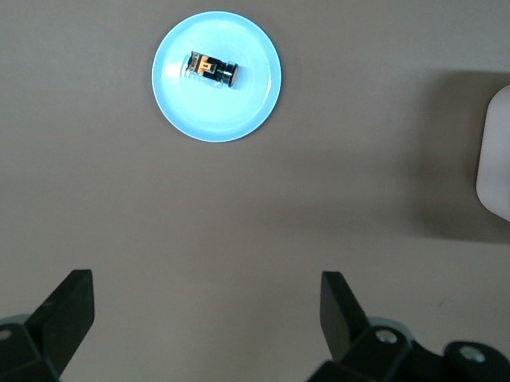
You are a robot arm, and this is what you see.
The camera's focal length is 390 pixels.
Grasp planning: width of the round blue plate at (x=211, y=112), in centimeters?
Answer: ~18.5 cm.
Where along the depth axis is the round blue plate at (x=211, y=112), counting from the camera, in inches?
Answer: ~22.6 in.
